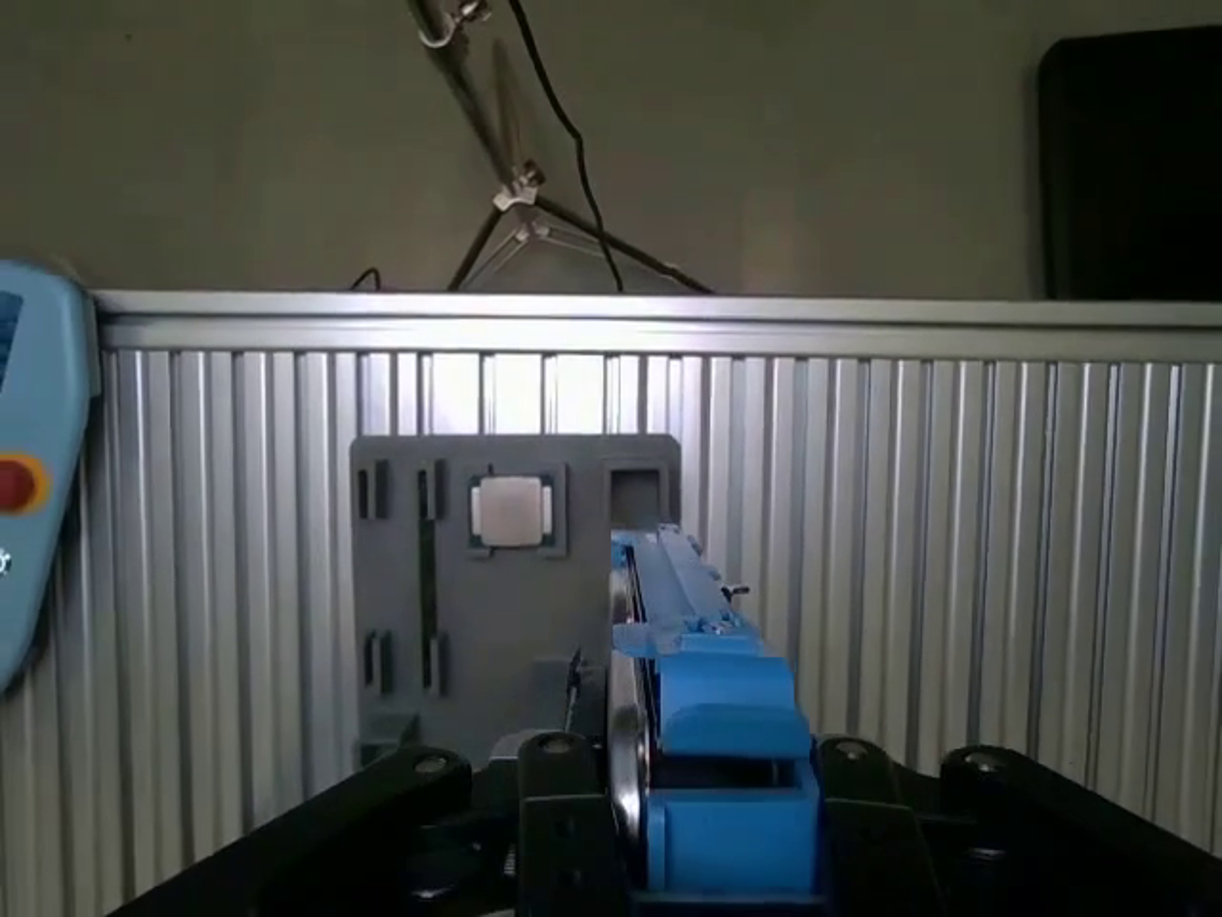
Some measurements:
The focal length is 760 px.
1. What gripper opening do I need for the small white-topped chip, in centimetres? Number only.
5.0
